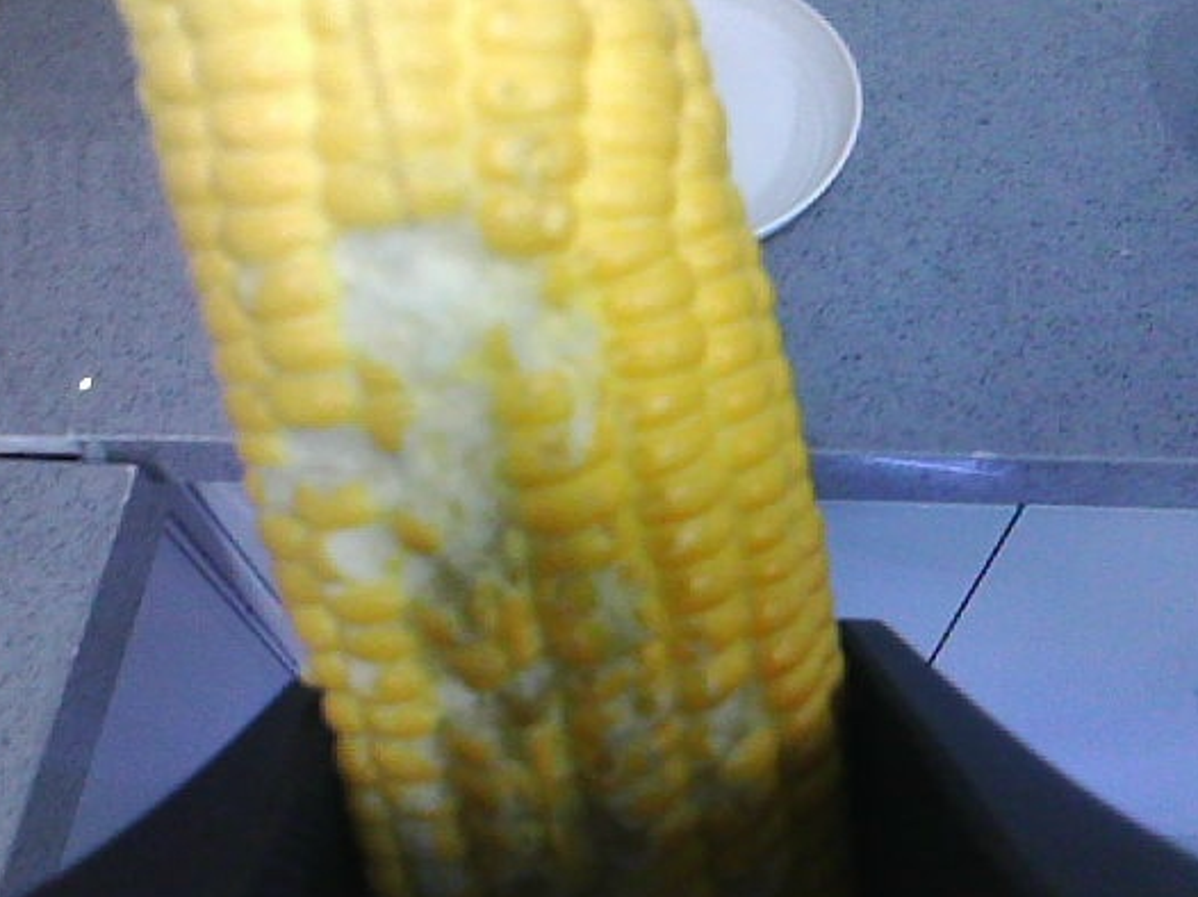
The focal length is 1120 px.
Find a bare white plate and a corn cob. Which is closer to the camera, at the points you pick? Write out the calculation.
Bare white plate: pixel (789, 80), depth ≈ 57.0 cm
Corn cob: pixel (483, 287), depth ≈ 8.9 cm
Compare the depths: 8.9 < 57.0
Answer: corn cob
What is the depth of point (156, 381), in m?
0.504
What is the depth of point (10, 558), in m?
0.463
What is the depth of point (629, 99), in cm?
9.0
